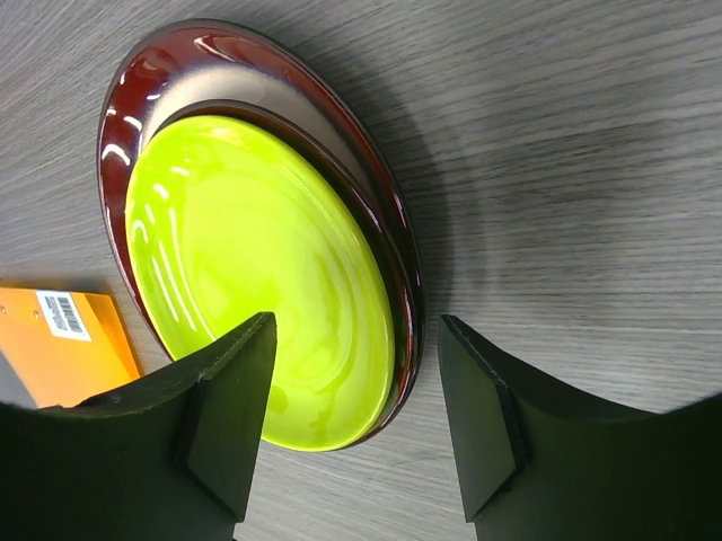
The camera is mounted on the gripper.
Which side edge of the image, right or left, would the lime green plate @ [239, 231] reach first if pushed sideways along the shortest route out? -> Left
Suppose a robot drags the lime green plate @ [239, 231] a little to the left. Relative to the image, is that away from the centre or toward the centre? -> Away from the centre
